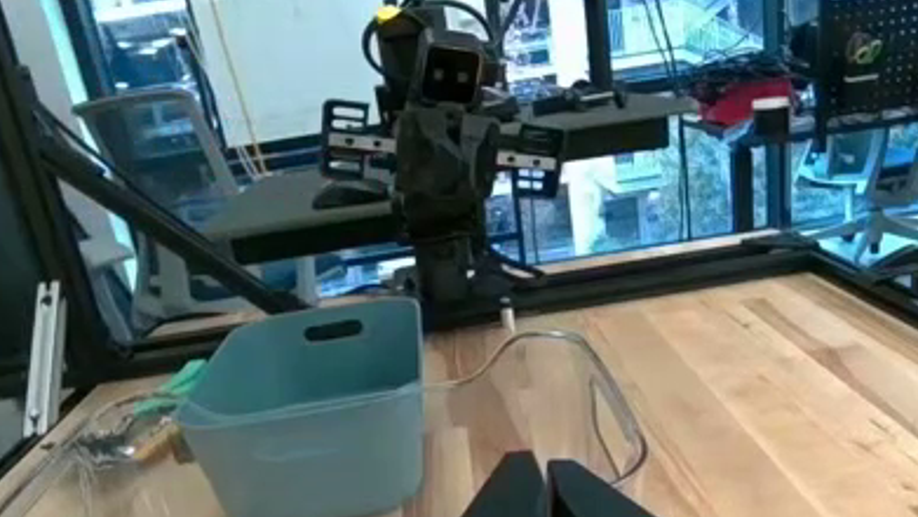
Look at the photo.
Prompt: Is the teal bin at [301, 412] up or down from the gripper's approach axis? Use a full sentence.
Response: To aim directly at the teal bin at [301, 412], the end effector must shift, in its own frame, down.

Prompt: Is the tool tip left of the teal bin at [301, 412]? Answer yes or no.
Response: no

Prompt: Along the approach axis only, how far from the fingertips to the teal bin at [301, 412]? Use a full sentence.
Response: Along the gripper's pointing direction, the teal bin at [301, 412] lies ahead of the fingertips by 11.0 inches.

